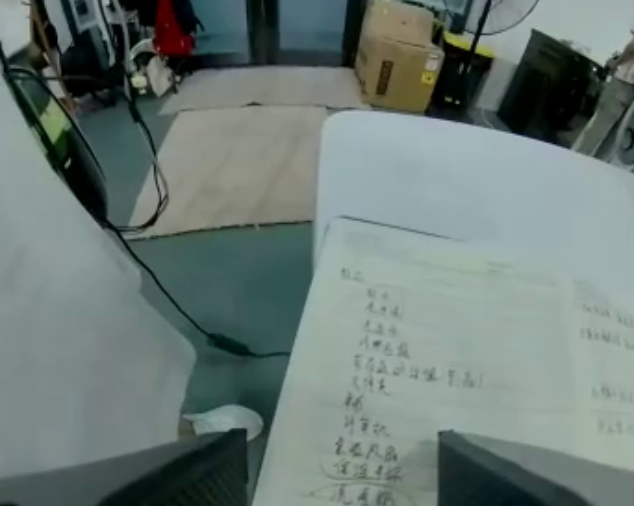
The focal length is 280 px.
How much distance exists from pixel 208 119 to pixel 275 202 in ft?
3.183

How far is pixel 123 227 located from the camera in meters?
1.191

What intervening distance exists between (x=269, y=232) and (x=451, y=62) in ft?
6.806

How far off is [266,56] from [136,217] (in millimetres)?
2014

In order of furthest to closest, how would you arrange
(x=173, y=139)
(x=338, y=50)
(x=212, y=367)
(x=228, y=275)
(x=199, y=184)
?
(x=338, y=50) → (x=173, y=139) → (x=199, y=184) → (x=228, y=275) → (x=212, y=367)

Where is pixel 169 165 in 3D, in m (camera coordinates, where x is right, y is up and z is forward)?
(-0.817, 0.498, 1.457)

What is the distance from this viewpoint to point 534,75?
5.671ft

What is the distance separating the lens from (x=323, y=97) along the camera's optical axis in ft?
6.562

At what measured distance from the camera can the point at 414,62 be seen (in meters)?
1.701

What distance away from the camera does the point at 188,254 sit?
3.665ft

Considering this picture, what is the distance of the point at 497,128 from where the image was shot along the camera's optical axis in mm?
2079

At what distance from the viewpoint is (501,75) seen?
2.022m

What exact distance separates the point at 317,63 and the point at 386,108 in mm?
960

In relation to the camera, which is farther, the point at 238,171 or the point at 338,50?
the point at 338,50

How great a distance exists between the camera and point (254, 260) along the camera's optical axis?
3.641ft

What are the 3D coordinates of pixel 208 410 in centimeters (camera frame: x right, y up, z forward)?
(-35.3, -49.0, 76.8)

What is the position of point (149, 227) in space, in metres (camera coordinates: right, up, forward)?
(-0.772, 0.134, 1.197)

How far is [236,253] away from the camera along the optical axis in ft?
3.700

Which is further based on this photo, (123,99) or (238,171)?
(123,99)

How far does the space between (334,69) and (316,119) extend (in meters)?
1.017

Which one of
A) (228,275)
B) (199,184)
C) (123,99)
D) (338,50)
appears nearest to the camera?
(228,275)

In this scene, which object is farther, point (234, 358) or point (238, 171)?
point (238, 171)

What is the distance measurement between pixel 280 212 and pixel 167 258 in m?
0.528
